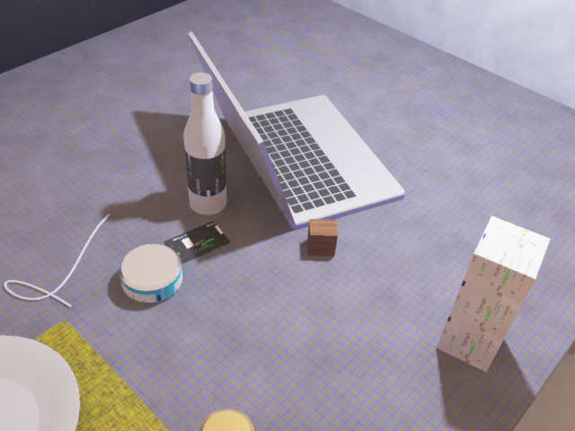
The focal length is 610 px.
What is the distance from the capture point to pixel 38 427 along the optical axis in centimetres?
70.1

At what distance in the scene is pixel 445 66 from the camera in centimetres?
132.2

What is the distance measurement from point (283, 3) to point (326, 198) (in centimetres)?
71.7

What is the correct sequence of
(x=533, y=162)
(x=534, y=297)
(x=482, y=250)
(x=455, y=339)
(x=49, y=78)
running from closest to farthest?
(x=482, y=250), (x=455, y=339), (x=534, y=297), (x=533, y=162), (x=49, y=78)

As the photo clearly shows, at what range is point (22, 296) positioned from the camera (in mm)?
832

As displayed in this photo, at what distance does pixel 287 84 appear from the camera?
1242 millimetres

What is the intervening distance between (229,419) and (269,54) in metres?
0.92

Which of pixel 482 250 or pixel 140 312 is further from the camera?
pixel 140 312

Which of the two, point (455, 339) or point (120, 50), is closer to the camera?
point (455, 339)

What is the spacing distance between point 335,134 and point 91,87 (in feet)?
1.62

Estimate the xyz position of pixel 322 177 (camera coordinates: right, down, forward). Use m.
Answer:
(0.058, -0.064, 1.024)

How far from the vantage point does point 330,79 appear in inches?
49.76

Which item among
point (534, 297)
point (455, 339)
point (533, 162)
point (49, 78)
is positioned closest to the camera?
point (455, 339)

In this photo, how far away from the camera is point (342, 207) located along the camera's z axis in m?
0.97

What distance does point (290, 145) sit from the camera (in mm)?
1082

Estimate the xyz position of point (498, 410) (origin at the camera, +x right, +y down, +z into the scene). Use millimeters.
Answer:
(259, 241, 750)

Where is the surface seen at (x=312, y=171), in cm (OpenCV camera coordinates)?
(4.2, -7.4, 103.2)

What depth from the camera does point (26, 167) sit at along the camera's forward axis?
102.4 cm

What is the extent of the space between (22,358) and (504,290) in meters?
0.58

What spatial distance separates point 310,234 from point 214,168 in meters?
0.17

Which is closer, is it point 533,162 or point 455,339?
point 455,339

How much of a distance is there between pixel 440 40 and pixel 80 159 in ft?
2.70

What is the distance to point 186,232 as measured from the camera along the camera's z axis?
0.94 m
